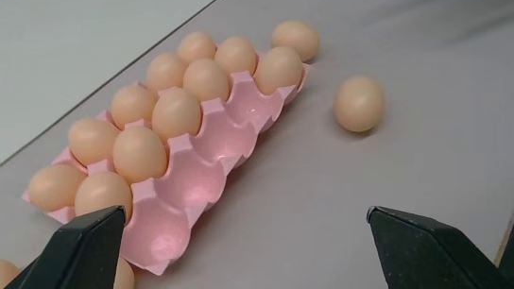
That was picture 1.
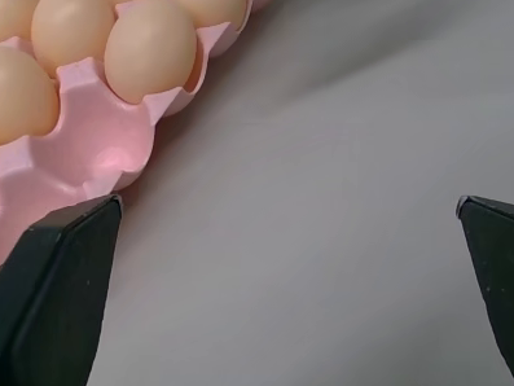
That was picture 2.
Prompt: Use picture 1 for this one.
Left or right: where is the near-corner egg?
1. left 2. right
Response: 1. left

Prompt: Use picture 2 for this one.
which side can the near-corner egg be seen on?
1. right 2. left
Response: 2. left

